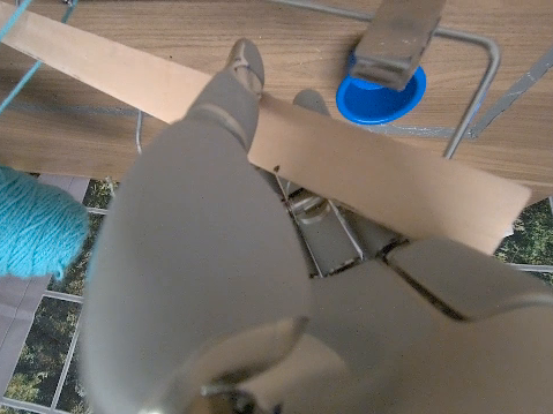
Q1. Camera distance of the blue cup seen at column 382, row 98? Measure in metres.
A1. approximately 0.300m

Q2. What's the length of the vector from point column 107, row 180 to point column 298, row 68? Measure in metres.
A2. approximately 0.593m

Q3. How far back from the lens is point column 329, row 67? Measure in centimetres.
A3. approximately 30.1cm

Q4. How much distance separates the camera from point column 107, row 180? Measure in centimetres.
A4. approximately 65.4cm

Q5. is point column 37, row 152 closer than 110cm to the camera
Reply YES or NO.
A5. YES

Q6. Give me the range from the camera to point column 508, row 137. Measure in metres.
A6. approximately 0.372m

